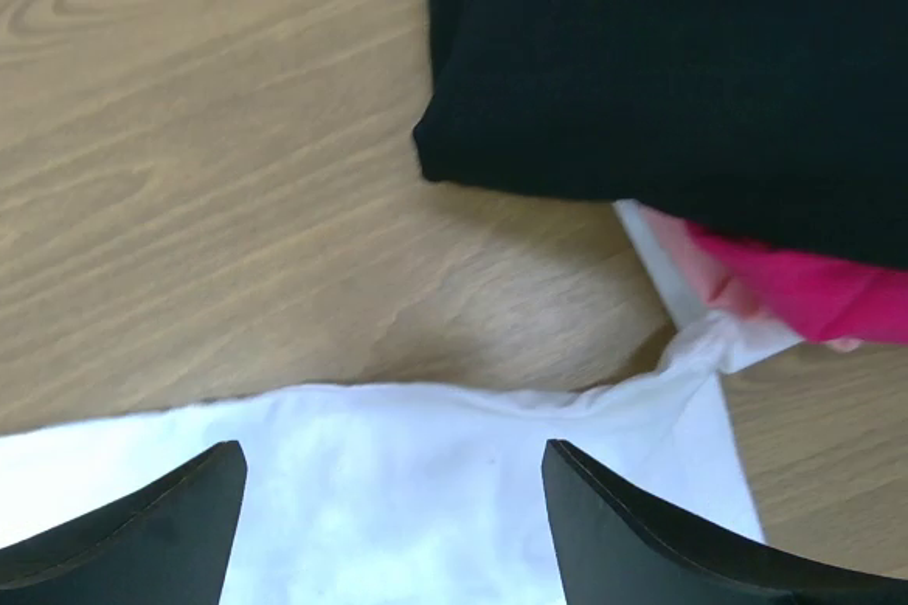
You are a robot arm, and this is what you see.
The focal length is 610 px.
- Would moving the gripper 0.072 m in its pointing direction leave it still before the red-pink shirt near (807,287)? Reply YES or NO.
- NO.
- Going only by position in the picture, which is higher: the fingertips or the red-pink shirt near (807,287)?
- The red-pink shirt near (807,287).
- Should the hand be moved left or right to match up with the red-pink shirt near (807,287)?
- Right.
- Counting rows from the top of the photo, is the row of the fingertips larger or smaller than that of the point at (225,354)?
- Larger.
